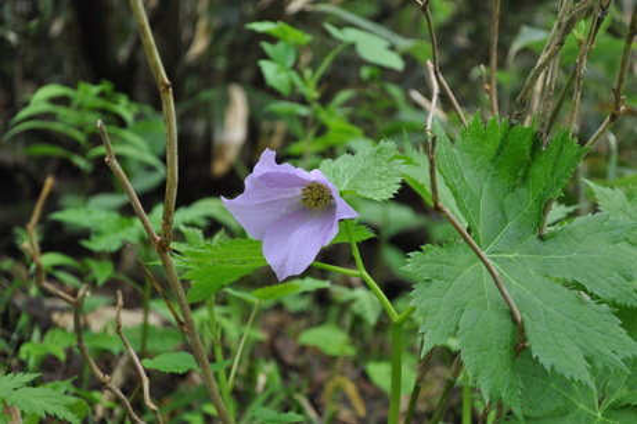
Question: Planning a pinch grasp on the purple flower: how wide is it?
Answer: The width across the purple flower works out to 65 millimeters.

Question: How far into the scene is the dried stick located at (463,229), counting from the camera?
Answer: Along the camera's viewing axis, the dried stick located at (463,229) is 542 millimeters out.

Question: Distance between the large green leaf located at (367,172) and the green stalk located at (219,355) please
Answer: A string stretched from the large green leaf located at (367,172) to the green stalk located at (219,355) would measure 208 millimeters.

